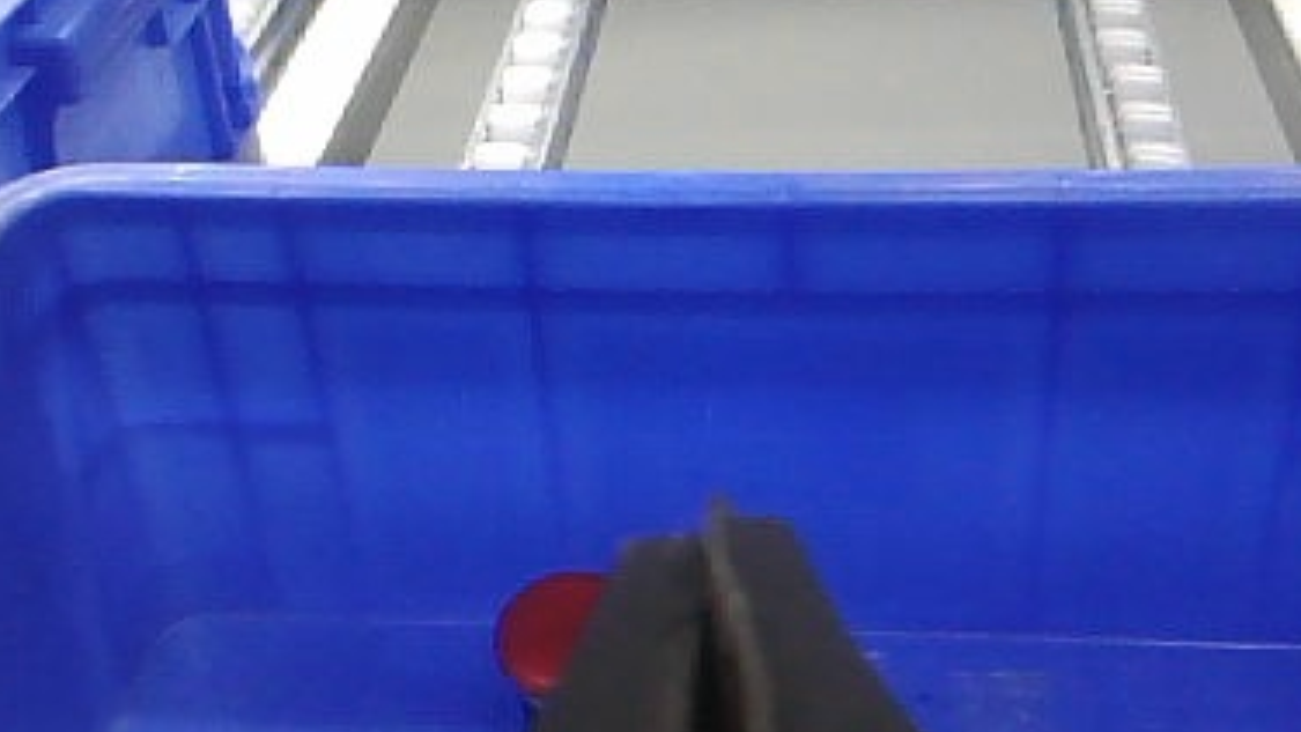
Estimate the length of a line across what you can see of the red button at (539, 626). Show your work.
Real span: about 3.0 cm
Edges: (514, 678), (567, 572)
Apparent span = sqrt((567 - 514)^2 + (678 - 572)^2) = 119 px
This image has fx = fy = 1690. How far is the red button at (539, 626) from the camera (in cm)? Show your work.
Depth = focal length * real span / apparent span = 1690 * 3.0 / 119 = 42.6 cm
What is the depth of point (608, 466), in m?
0.47
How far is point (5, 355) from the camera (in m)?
0.43
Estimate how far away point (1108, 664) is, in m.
0.49
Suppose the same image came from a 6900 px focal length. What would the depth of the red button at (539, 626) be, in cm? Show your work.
Depth = focal length * real span / apparent span = 6900 * 3.0 / 119 = 173.9 cm
